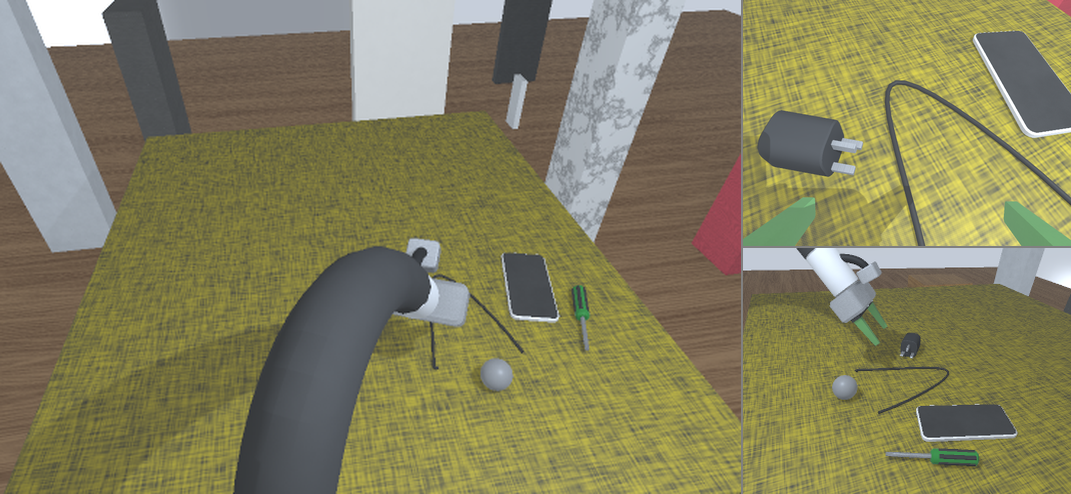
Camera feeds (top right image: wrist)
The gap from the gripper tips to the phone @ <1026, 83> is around 0.212 metres.
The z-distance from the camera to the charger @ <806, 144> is 0.146 metres.
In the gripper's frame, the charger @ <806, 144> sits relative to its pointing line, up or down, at 0.018 metres up.
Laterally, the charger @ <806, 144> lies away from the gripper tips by 0.070 metres to the left.
